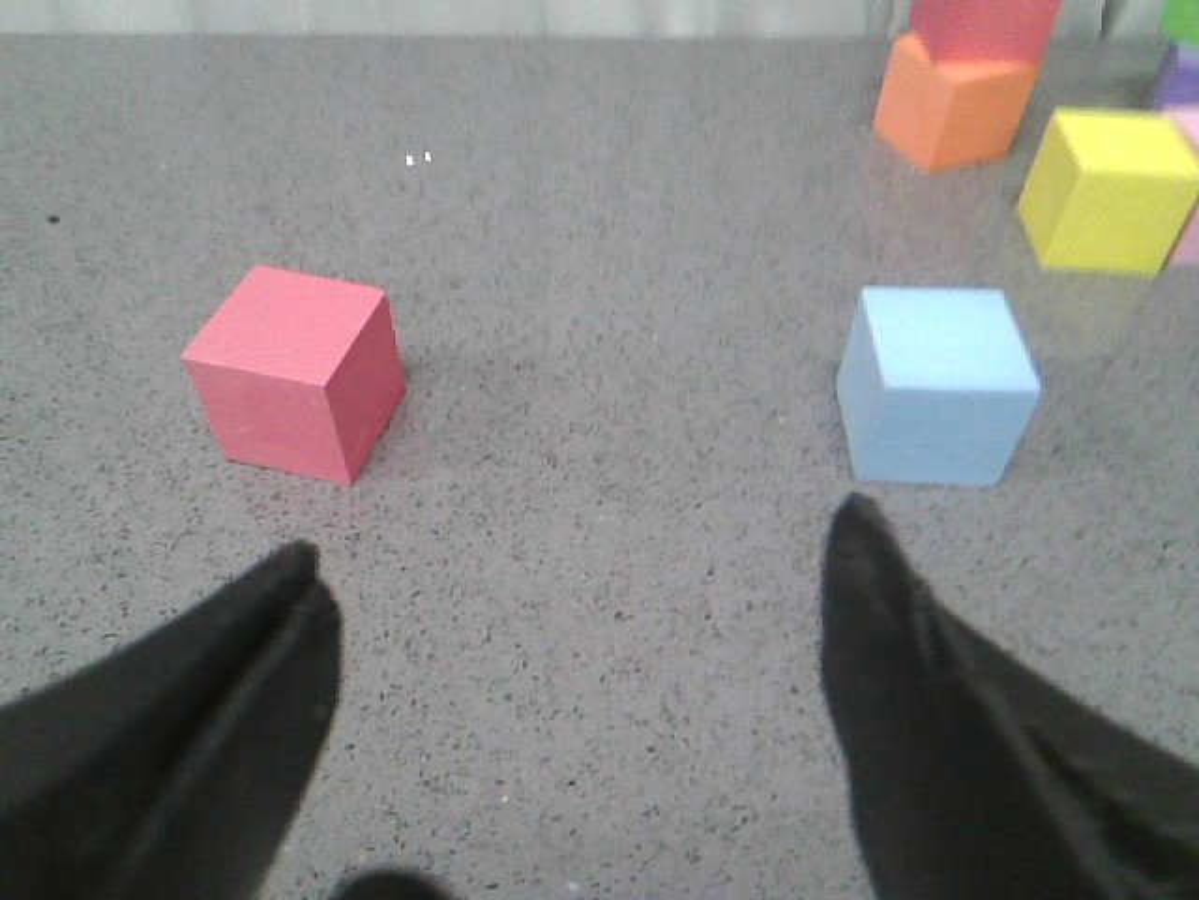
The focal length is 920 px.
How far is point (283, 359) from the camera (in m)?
0.356
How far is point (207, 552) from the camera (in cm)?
36.7
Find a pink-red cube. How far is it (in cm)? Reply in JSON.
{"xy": [296, 370], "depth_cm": 35.2}
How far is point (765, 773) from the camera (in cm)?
30.6
